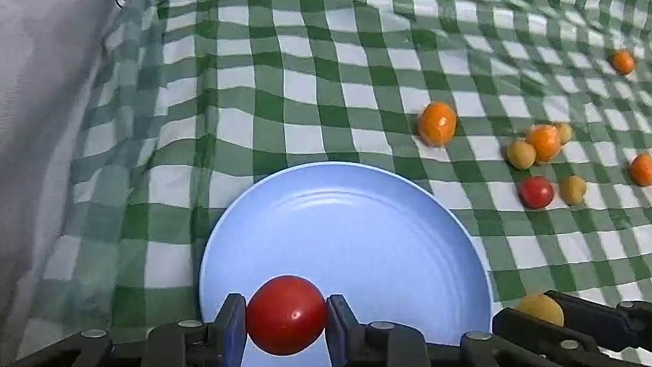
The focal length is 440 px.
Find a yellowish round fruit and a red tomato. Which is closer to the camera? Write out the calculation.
Yellowish round fruit: at (543, 304), depth ~ 16.8 cm
Red tomato: at (288, 309), depth ~ 13.4 cm
Compare the depths: 13.4 < 16.8
Answer: red tomato
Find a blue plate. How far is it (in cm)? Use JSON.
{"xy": [351, 228], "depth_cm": 31.9}
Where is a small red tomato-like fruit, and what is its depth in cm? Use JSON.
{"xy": [537, 193], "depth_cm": 35.1}
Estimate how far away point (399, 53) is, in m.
0.452
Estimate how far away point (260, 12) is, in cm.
45.7
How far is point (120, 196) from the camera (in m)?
0.284
